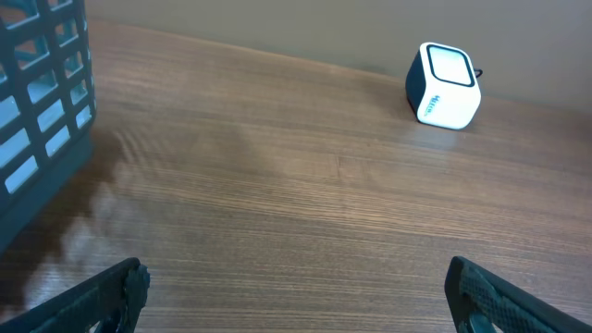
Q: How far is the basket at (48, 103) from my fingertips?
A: roughly 208 mm
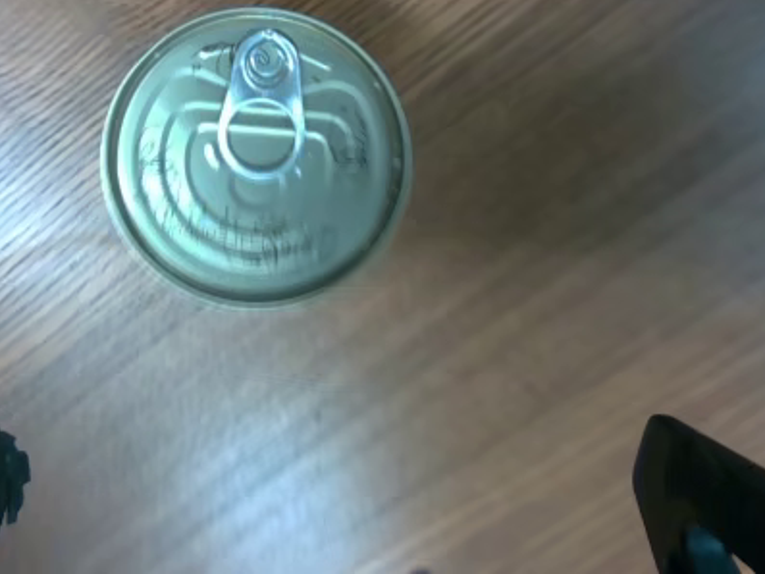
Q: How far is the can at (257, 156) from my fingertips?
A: roughly 79 mm
